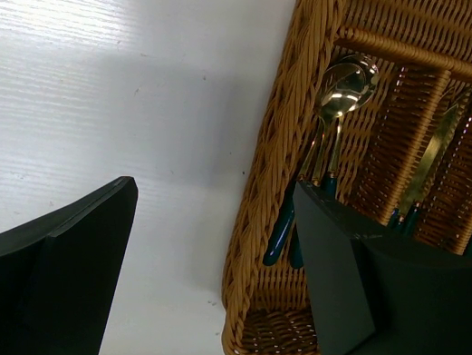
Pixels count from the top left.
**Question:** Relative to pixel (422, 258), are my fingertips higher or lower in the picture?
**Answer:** Higher

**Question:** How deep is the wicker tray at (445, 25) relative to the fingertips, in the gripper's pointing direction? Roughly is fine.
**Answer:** 18 cm

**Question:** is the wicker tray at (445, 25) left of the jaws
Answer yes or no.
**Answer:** No

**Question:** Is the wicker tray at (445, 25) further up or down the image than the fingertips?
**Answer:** Up

